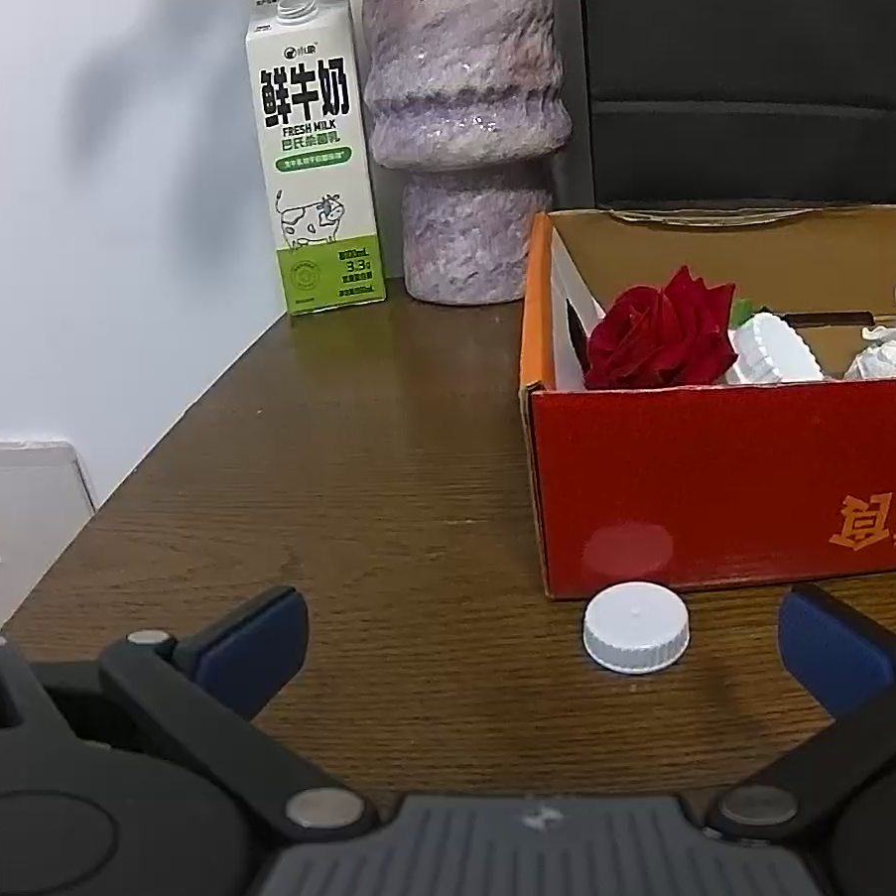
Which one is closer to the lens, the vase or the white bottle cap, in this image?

the white bottle cap

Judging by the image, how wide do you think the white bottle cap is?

0.029 metres

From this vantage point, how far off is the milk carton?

0.454 metres

